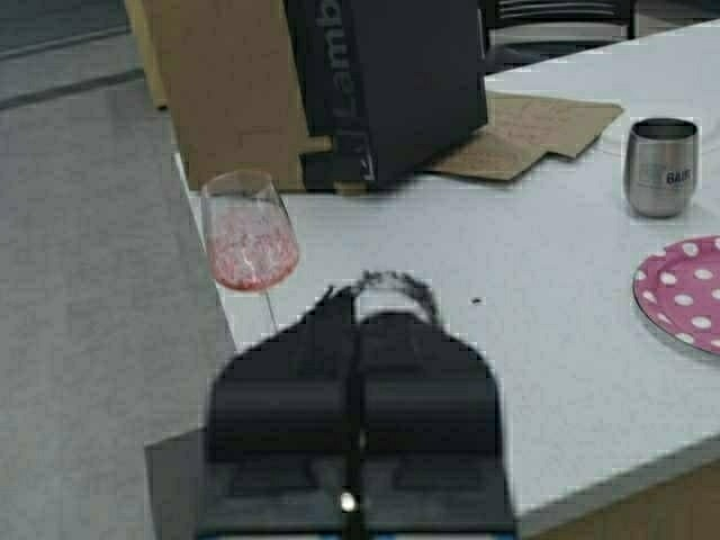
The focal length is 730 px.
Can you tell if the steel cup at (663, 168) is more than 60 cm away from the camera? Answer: Yes.
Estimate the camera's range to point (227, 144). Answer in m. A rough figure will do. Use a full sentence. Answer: Point (227, 144) sits 1.01 m from the camera.
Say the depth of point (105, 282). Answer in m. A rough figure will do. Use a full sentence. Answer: In this image, the depth of point (105, 282) is roughly 2.52 m.
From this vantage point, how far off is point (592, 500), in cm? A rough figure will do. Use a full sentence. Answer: Seen from the camera, point (592, 500) lies at a depth of 56 cm.
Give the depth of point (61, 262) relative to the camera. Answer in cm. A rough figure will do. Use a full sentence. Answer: The estimated depth of point (61, 262) from the camera is 267 cm.
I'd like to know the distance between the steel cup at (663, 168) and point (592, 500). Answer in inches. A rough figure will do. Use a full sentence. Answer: Between the steel cup at (663, 168) and point (592, 500), the distance is 17 in.
